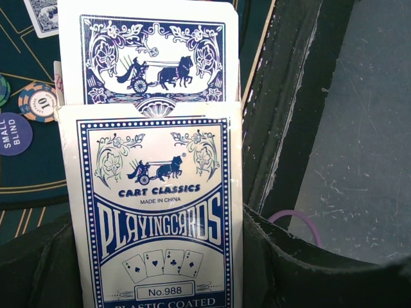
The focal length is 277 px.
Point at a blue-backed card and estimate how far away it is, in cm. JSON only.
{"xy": [150, 57], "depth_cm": 9.6}
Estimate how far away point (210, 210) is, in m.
0.103
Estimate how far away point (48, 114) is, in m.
0.298
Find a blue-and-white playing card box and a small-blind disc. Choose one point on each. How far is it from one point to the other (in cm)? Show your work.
Blue-and-white playing card box: pixel (156, 212), depth ≈ 9.9 cm
Small-blind disc: pixel (8, 134), depth ≈ 29.8 cm
Gap across the image ≈ 18.4 cm
Depth gap = 29.8 − 9.9 = 19.9 cm
Straight-line distance = √(gap across the image² + depth gap²) = √(18.4² + 19.9²) = 27.1 cm
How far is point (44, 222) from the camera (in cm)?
31.4
